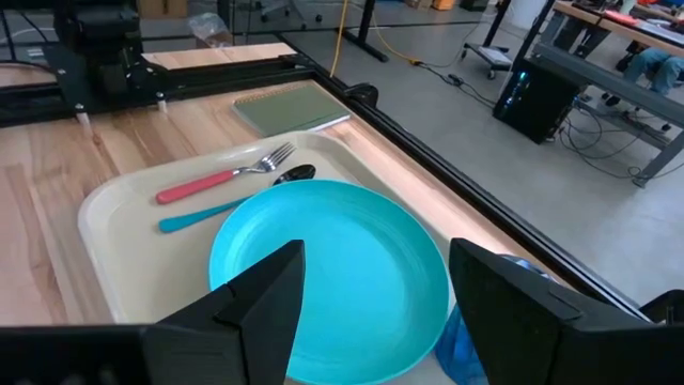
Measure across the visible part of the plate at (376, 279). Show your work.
True span ≈ 24.5 cm
Opposite edges: (259, 193), (412, 365)
Span in pixels = √((412 − 259)² + (365 − 193)²) = 230 px
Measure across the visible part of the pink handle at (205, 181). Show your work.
True span ≈ 9.9 cm
Opposite edges: (156, 200), (233, 172)
Span in pixels = √((233 − 156)² + (200 − 172)²) = 82 px
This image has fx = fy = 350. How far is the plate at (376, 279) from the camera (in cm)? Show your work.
Depth = focal length × true span / span in pixels = 350 × 24.5 / 230 = 37.3 cm
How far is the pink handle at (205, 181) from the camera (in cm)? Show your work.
Depth = focal length × true span / span in pixels = 350 × 9.9 / 82 = 42.3 cm
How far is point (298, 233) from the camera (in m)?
0.417
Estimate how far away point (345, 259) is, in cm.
40.7
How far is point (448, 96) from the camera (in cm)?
300.6
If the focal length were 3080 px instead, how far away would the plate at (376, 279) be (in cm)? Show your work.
Depth = focal length × true span / span in pixels = 3080 × 24.5 / 230 = 328.1 cm
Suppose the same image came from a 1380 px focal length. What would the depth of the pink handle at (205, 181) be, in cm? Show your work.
Depth = focal length × true span / span in pixels = 1380 × 9.9 / 82 = 166.6 cm
